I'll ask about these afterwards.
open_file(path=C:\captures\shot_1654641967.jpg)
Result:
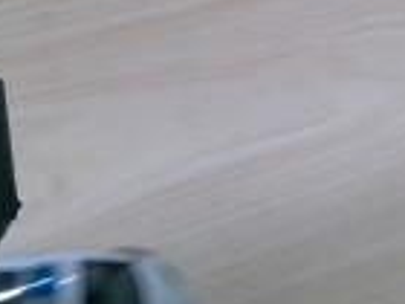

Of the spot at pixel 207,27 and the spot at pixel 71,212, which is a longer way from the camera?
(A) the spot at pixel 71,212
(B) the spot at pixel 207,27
B

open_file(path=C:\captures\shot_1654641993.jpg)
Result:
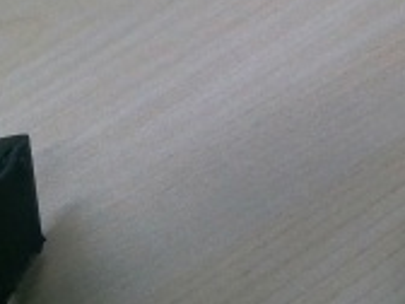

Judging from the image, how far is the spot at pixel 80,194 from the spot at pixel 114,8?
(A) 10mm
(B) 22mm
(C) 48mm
C

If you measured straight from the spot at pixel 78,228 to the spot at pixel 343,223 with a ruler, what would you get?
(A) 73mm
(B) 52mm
B

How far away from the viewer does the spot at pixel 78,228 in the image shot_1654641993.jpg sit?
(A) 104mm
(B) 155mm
A

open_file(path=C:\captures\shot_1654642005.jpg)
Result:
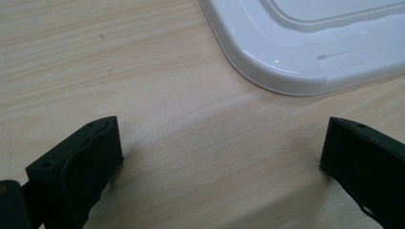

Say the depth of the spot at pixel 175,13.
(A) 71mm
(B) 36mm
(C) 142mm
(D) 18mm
C

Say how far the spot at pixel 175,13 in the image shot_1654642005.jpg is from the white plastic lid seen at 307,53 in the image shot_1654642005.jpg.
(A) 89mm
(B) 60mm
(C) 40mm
A

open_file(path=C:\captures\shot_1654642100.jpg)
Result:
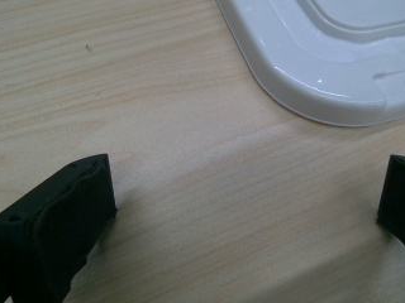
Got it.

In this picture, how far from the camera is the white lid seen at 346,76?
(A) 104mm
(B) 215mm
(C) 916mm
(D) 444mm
A

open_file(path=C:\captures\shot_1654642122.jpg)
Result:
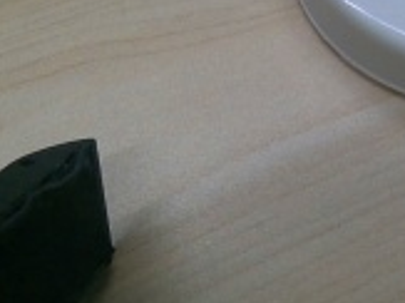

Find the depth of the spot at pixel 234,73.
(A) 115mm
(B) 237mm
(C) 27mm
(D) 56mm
A

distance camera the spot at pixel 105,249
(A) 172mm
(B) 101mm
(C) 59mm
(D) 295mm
B

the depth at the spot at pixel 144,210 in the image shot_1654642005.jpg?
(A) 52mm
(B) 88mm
B

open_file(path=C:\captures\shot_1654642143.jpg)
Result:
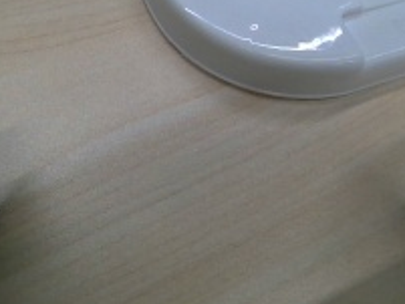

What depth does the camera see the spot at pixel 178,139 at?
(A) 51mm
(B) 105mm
B

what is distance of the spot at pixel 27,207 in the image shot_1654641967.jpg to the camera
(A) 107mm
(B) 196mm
B

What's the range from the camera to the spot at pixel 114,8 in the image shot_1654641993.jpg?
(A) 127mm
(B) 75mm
A

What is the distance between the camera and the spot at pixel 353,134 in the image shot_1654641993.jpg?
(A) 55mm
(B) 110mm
B

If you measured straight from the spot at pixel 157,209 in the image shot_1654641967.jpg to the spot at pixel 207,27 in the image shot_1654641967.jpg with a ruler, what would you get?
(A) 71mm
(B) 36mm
A

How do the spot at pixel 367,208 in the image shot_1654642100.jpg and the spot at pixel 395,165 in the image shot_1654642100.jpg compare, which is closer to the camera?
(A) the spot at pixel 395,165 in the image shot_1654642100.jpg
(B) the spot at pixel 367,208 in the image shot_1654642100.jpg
A

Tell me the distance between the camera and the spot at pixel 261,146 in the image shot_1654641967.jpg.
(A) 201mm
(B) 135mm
A

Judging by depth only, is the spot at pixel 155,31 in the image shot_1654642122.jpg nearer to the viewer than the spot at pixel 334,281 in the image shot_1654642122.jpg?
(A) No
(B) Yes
A

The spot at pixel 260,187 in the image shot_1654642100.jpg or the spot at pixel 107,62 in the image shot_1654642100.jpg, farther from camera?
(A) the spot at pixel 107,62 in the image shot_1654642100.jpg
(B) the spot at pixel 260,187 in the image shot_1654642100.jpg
A

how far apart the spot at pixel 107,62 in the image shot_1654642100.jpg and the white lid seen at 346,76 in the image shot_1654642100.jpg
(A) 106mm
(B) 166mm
A

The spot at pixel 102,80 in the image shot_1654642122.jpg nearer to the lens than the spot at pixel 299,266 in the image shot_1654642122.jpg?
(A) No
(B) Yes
A

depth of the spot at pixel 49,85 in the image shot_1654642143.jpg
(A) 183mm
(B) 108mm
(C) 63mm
B

